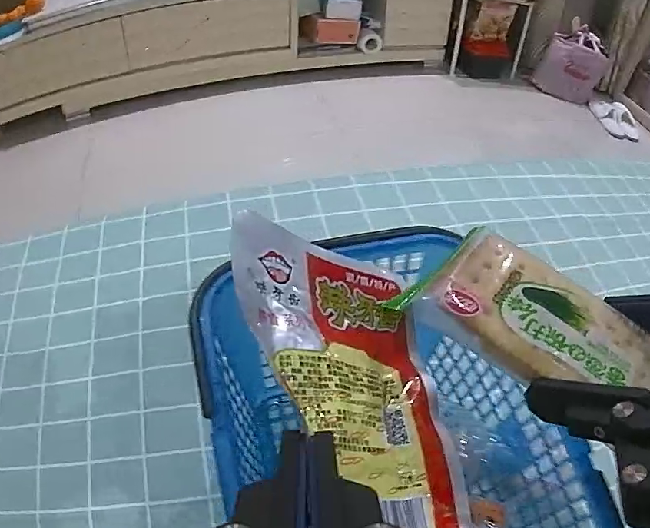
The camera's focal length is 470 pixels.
Prompt: Which is closest to the camera between pixel (383, 84) and pixel (448, 455)? Tell me briefly.
Response: Pixel (383, 84) and pixel (448, 455) differ in depth, and the closer of them is pixel (448, 455).

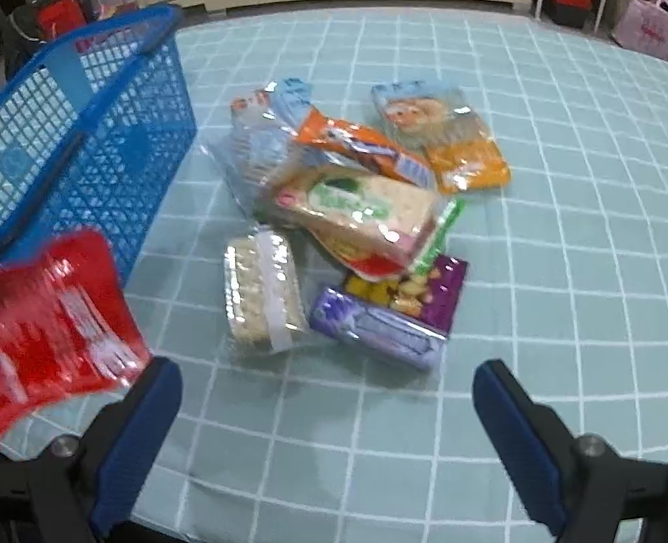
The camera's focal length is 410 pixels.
Prompt: Which is closest to the camera between pixel (212, 370) and pixel (424, 471)? Tell me briefly.
Response: Pixel (212, 370) and pixel (424, 471) differ in depth, and the closer of them is pixel (424, 471).

